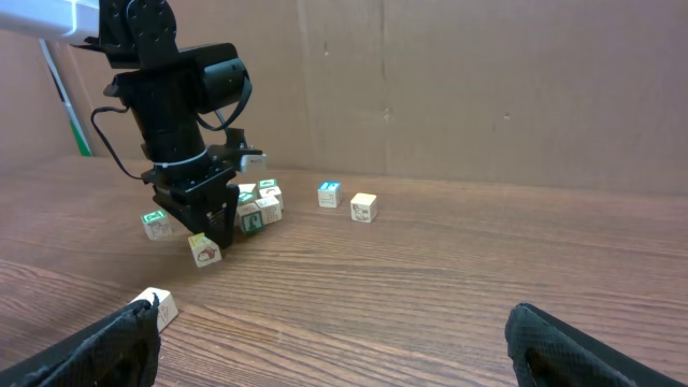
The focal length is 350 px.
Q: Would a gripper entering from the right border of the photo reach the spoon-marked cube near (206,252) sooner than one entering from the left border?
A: no
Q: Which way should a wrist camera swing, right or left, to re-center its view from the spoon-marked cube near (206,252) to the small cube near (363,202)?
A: right
